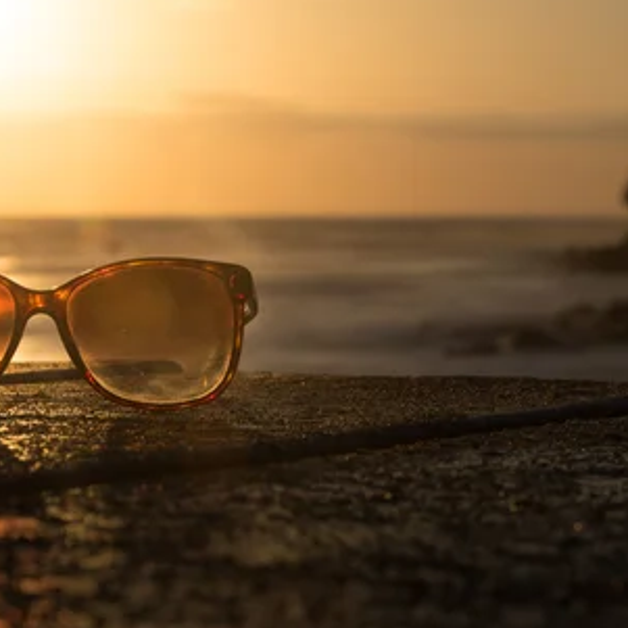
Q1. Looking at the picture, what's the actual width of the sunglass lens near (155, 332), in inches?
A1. It's about 2.4 in across.

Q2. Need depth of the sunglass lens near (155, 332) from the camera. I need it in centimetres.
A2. It's 78.8 cm away.

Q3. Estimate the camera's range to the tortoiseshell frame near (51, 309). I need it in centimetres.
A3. About 79.4 cm.

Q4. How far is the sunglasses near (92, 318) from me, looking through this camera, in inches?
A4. 31.1 in.

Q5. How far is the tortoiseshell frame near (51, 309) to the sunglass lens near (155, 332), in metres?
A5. Best guess: 0.039 m.

